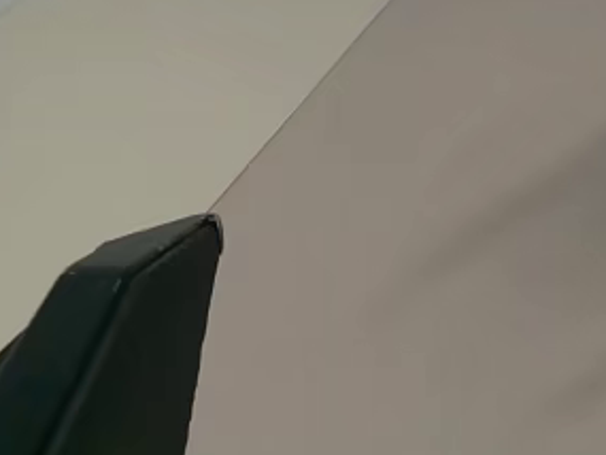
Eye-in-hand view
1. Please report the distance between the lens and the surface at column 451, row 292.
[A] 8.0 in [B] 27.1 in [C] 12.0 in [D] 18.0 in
C
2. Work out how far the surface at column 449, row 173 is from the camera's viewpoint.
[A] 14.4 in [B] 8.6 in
A
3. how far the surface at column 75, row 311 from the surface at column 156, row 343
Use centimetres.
1.0 cm
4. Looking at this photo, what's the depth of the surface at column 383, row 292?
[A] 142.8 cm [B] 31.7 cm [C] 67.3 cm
B
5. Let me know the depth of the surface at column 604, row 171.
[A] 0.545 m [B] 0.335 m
B
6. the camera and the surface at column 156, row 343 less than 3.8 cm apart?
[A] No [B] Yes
A
